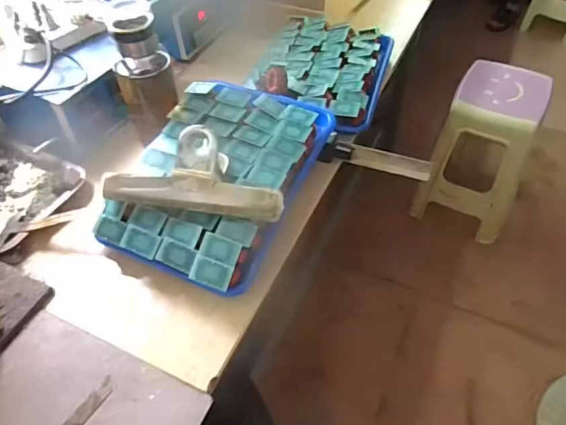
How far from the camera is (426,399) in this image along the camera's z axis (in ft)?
3.801

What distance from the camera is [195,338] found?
527 mm

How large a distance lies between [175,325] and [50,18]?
1.940ft

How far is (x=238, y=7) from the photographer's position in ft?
3.149

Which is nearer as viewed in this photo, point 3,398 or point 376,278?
point 3,398

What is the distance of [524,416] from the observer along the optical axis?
1.130 metres

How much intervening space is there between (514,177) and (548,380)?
1.884 ft

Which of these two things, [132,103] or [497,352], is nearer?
[132,103]

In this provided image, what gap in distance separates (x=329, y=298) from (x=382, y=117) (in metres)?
0.756

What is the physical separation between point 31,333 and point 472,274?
133.0 cm

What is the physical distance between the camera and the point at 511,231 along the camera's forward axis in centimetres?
142.4

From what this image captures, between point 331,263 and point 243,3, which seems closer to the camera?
point 243,3

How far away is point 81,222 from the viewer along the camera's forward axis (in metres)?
0.638

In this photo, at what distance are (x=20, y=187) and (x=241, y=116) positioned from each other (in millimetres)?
377

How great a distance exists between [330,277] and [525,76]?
0.851m

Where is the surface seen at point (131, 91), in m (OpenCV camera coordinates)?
(-0.233, -0.186, 0.675)

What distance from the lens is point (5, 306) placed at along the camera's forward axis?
1.808 feet

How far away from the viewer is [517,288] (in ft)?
4.745

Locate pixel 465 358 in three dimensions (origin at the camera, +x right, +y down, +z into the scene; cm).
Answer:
(50.3, 40.1, 120.9)

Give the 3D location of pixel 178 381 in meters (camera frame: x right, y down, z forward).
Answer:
(-0.117, 0.190, 0.493)

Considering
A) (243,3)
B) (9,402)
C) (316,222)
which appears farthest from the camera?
(316,222)

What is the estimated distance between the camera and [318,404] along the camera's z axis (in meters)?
1.147

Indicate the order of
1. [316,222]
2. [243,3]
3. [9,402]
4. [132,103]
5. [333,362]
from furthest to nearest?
1. [316,222]
2. [333,362]
3. [243,3]
4. [132,103]
5. [9,402]
